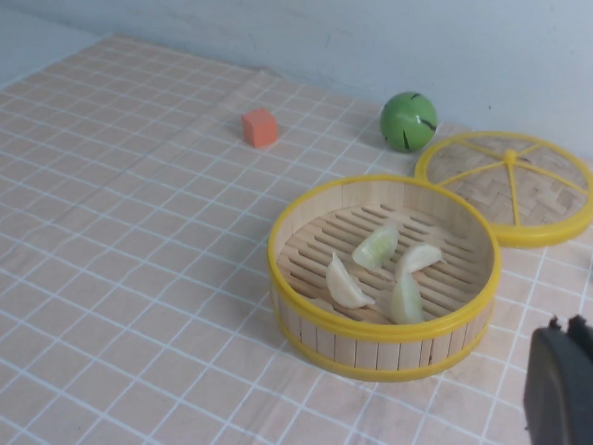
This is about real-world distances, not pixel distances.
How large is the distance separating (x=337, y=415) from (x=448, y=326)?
11.9cm

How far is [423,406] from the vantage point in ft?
1.53

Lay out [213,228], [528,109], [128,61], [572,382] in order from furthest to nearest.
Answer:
[128,61], [528,109], [213,228], [572,382]

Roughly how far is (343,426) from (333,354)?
5.9 centimetres

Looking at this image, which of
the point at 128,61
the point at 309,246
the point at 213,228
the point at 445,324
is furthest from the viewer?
the point at 128,61

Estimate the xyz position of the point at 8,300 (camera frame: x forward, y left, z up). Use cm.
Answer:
(59.8, 29.0, -7.9)

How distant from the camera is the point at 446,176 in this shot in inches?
26.24

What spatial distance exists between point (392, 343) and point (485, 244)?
154 mm

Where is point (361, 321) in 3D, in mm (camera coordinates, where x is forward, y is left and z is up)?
(490, -57, -87)

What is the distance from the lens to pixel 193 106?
0.89 metres

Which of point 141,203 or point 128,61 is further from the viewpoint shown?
point 128,61

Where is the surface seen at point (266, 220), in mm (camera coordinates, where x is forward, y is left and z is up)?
(670, 35, 3)

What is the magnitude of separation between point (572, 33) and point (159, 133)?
1.847 ft

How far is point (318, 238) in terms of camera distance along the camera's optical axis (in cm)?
58.2

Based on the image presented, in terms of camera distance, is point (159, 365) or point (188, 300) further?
point (188, 300)

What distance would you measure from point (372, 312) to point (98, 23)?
859mm

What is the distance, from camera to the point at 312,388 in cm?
48.9

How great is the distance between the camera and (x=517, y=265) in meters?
0.59

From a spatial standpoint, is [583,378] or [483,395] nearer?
[583,378]

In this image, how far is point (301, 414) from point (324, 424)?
2.1 centimetres

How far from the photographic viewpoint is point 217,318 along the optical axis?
1.830 feet

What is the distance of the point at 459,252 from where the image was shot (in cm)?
56.2

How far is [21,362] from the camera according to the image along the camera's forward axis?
0.54m
